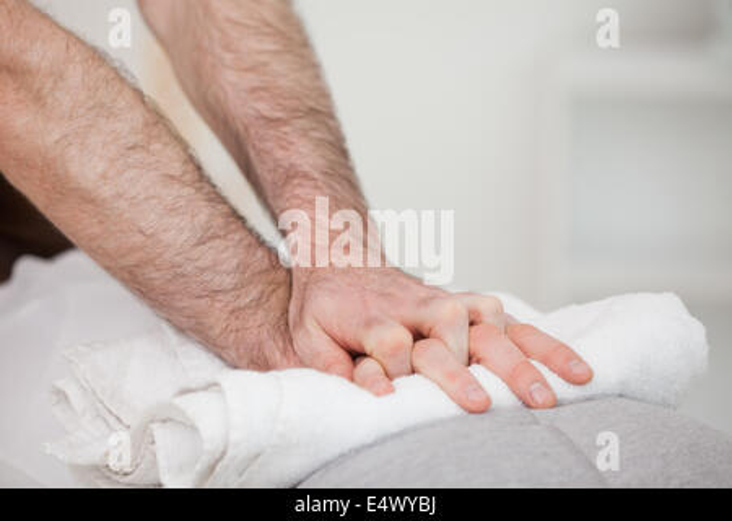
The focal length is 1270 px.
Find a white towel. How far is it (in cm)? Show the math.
Position in the image: (318, 411)
Endpoints: (49, 445), (703, 347)
Size in pixels = √((703 - 49)² + (445 - 347)²) = 661 px
Real size ≈ 40.0 cm
Distance = focal length × real size / size in pixels = 1270 × 40.0 / 661 = 76.9 cm
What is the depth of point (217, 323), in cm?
89.2
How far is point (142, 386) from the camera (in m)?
0.83
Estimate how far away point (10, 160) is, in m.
0.92
